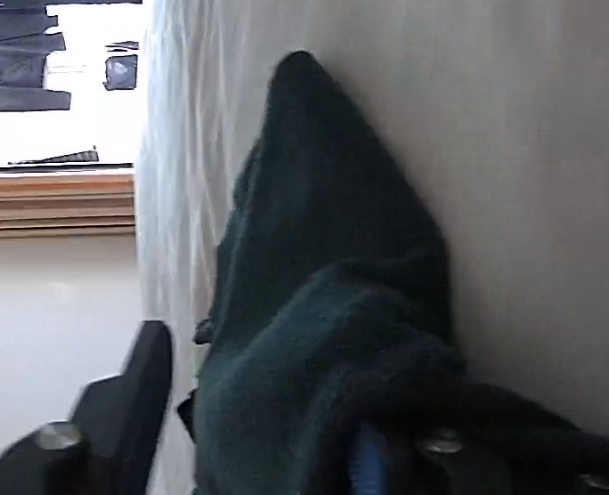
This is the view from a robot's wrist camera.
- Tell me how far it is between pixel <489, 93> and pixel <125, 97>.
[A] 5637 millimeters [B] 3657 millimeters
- B
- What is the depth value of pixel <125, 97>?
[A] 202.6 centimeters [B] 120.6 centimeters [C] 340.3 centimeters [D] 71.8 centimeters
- C
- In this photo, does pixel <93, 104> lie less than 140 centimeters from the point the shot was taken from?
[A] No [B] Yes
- A
